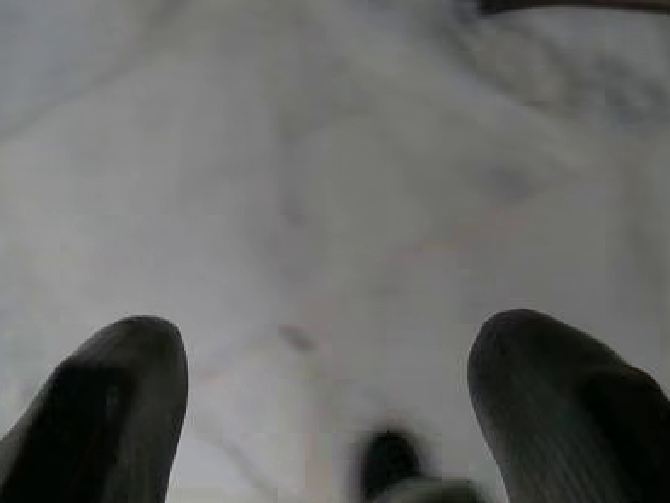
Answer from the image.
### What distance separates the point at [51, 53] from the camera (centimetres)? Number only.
81.9

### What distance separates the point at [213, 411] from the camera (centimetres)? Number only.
68.0

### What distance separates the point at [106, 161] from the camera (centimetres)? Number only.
79.2

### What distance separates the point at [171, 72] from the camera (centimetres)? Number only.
81.8

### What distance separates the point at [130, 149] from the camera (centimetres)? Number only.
79.6

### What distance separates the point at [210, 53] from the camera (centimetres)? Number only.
82.4

